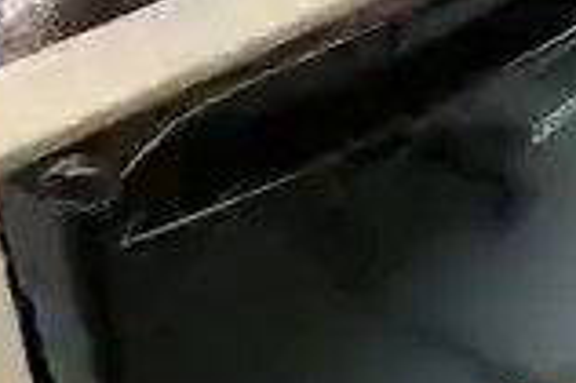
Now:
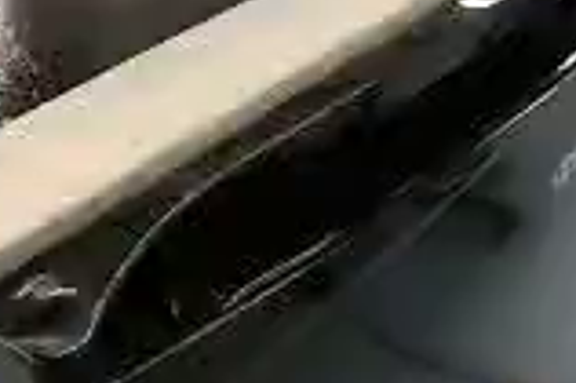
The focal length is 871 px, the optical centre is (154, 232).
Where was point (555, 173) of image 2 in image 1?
[539, 125]
